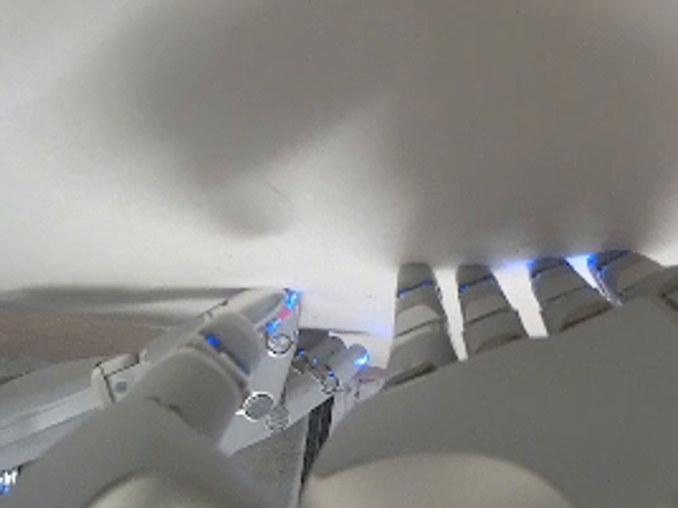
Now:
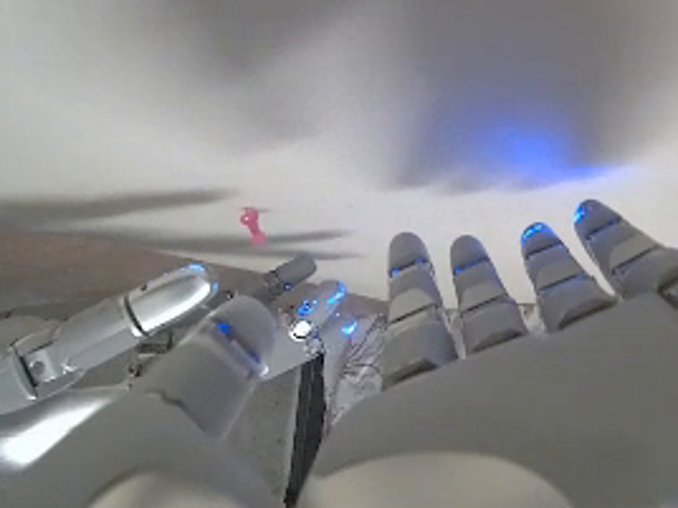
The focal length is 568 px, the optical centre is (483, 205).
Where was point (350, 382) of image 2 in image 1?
hidden
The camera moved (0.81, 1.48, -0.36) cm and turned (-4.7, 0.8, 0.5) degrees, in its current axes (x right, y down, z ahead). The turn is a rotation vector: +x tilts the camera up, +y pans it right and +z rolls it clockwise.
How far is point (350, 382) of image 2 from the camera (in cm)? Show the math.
Match in image 1: hidden, so can't triangulate
Depth by eye: about 92.2 cm
